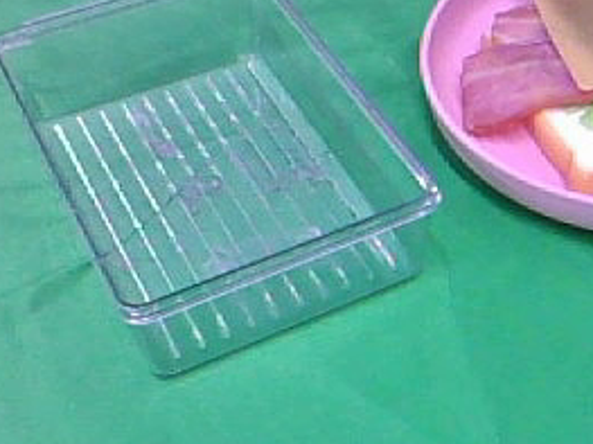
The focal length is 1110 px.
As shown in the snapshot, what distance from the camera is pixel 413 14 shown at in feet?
1.971

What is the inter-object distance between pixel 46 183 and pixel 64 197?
54 mm

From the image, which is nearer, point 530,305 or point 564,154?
point 530,305

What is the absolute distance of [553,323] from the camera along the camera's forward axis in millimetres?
449

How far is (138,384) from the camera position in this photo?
1.454 feet

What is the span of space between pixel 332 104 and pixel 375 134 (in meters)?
0.045

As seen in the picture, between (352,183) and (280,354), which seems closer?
(280,354)

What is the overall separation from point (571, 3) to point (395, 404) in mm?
230

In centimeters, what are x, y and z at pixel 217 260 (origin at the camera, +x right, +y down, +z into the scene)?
(-3.4, 1.7, 48.4)

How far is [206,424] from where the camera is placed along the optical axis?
427 mm

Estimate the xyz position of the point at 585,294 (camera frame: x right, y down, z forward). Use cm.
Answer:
(12.1, 3.0, 45.8)

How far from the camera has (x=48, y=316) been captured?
0.471 m

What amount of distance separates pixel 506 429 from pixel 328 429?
68 millimetres

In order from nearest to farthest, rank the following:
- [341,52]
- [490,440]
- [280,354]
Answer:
[490,440] < [280,354] < [341,52]

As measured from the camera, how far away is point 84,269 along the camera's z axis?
489mm

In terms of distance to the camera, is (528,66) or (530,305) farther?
(528,66)

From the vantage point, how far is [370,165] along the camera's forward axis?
491 millimetres

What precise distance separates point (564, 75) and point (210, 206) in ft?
0.568

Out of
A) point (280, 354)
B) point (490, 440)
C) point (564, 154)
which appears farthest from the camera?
point (564, 154)

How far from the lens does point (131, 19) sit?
0.551 meters

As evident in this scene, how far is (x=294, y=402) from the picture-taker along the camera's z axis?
431 mm

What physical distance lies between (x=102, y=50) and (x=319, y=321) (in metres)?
0.186

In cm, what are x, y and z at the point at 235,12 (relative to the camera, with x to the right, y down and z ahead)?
(-3.0, -10.4, 56.8)
